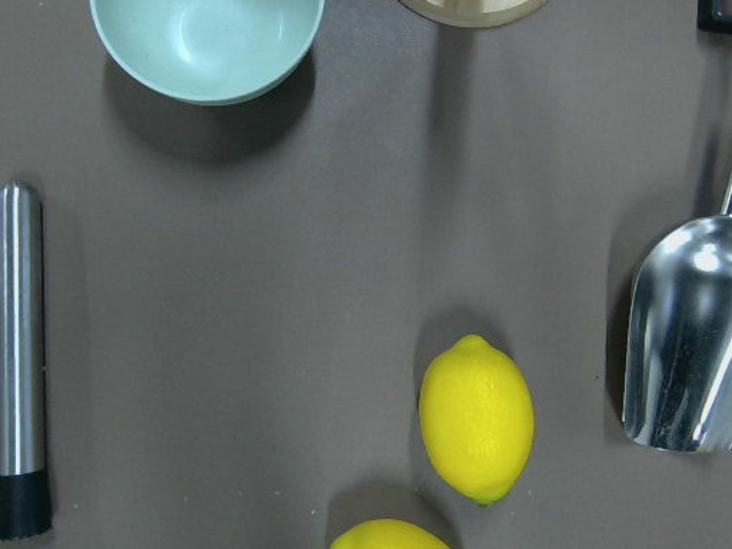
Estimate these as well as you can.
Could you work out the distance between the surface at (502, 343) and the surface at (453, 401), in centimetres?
That's roughly 7.5 centimetres.
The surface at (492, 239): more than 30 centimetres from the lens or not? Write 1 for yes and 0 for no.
1
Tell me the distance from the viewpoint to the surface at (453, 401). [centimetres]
I'd say 36.4 centimetres.
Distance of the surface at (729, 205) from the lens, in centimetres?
Depth: 39.4 centimetres.
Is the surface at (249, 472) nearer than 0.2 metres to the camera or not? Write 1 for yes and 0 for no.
0
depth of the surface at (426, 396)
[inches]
The depth is 14.9 inches.
